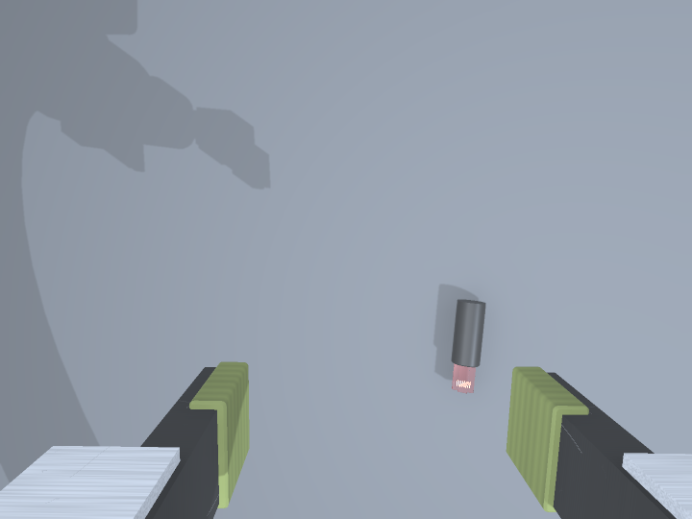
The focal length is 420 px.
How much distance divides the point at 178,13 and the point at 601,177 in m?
0.296

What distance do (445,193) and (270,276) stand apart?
0.124 m

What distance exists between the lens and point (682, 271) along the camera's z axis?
0.690ft

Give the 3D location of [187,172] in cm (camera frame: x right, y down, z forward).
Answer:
(-11.2, -6.2, 30.1)

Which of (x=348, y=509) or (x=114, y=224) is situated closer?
(x=348, y=509)

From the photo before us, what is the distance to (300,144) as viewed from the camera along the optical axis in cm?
27.4

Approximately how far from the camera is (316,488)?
0.899 feet

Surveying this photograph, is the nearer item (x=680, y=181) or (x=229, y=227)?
(x=680, y=181)

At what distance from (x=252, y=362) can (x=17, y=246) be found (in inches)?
9.33

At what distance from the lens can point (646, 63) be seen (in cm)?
21.4

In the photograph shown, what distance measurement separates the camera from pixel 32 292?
13.85 inches

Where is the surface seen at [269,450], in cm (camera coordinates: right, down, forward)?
(-5.1, 12.8, 28.4)

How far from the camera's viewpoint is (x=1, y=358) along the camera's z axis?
364 millimetres

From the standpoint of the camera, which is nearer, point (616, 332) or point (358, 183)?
point (616, 332)

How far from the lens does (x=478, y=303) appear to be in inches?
9.07

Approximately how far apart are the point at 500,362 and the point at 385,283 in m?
0.079

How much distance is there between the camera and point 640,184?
0.707 ft
